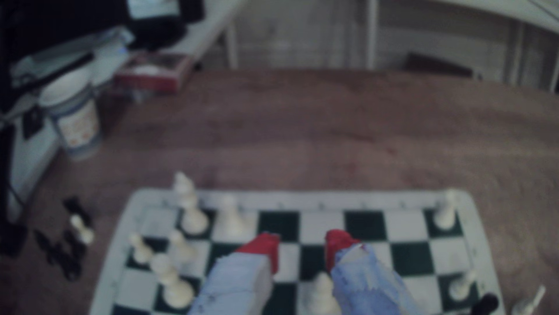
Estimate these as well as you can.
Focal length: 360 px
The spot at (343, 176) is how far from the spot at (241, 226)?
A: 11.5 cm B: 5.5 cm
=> A
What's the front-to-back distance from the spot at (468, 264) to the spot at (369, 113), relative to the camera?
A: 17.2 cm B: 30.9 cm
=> A
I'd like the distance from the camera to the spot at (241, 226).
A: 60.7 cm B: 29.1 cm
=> B
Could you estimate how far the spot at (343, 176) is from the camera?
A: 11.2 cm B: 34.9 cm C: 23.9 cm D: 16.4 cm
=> B
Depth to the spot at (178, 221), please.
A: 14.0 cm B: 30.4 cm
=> B
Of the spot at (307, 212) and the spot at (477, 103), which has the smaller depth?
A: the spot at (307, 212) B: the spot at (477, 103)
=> A
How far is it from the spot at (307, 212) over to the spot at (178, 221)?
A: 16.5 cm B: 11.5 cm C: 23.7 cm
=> B
